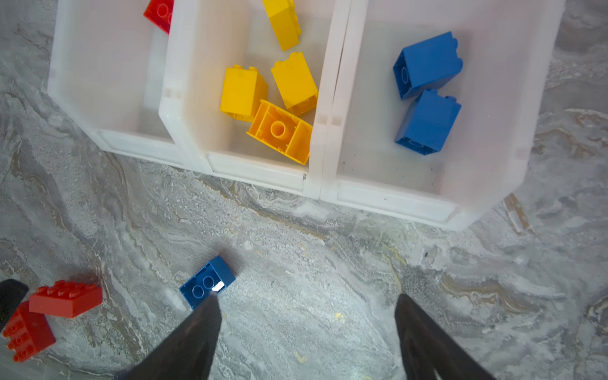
Which side edge of the frame is the small blue brick at x=427, y=64 closest to: right or left? Answer: Right.
If this photo were printed on thin paper and held up to a light, would the small blue brick at x=427, y=64 look to the right or left of the yellow lego at x=245, y=87 when seen from the back? Answer: Left.
